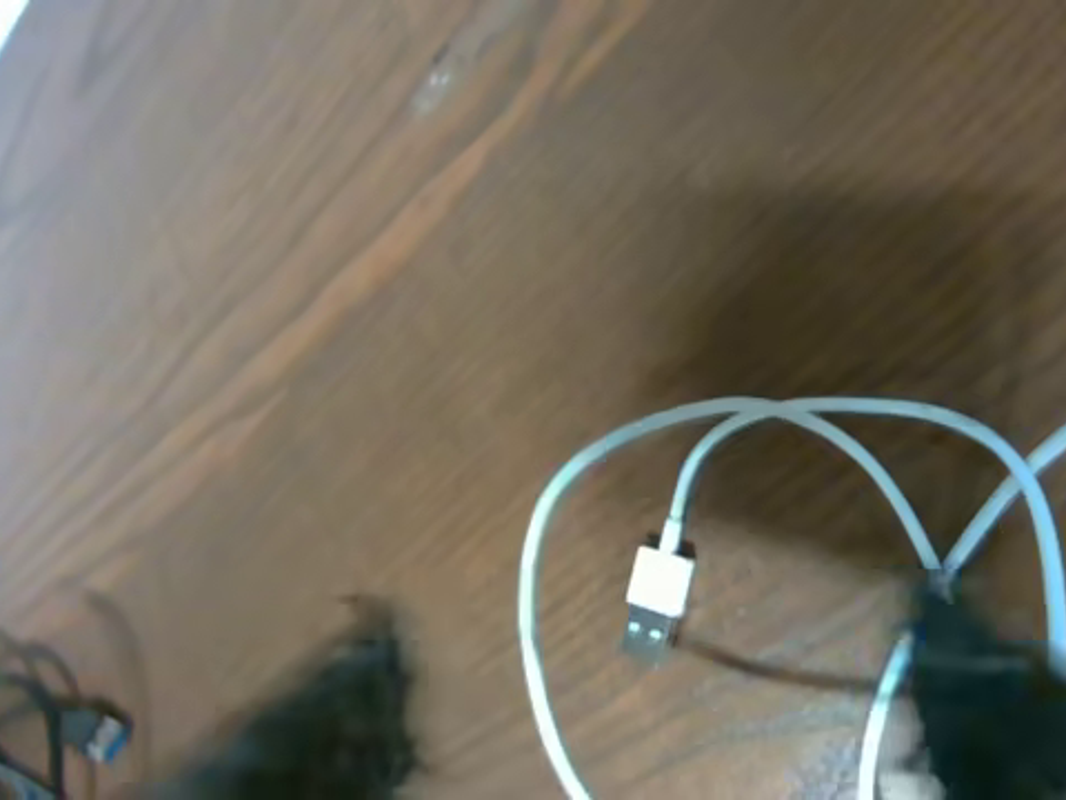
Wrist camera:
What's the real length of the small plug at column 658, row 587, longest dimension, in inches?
From one end to the other, the small plug at column 658, row 587 is roughly 1.1 in.
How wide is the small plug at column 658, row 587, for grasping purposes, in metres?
Edge to edge, the small plug at column 658, row 587 spans 0.015 m.
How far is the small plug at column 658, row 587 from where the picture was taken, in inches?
Looking through the camera, the small plug at column 658, row 587 is about 6.9 in away.
